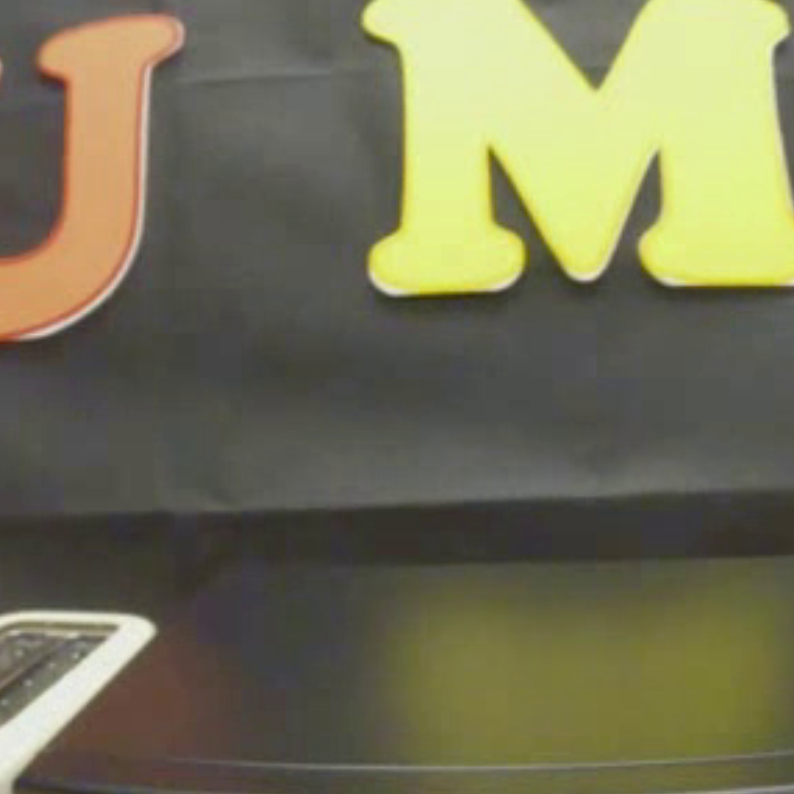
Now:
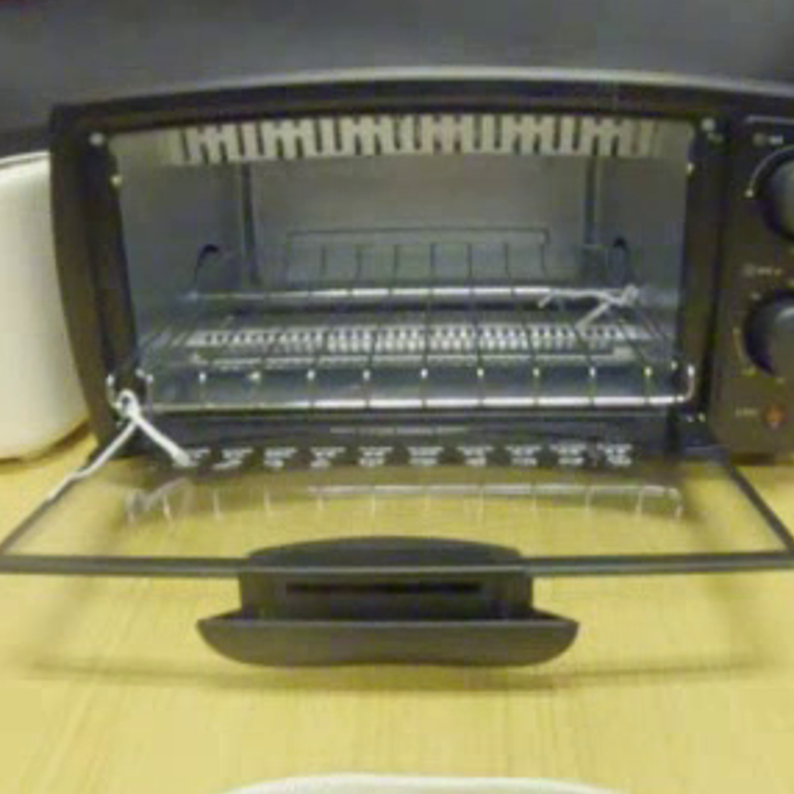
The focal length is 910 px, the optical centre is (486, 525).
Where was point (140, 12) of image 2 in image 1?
[154, 376]
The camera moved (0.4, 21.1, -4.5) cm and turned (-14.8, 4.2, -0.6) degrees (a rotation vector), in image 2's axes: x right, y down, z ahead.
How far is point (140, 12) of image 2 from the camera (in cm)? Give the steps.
Same point in image 1: (154, 376)
Lens distortion: too large to triangulate
Estimated depth ≈ 60.6 cm
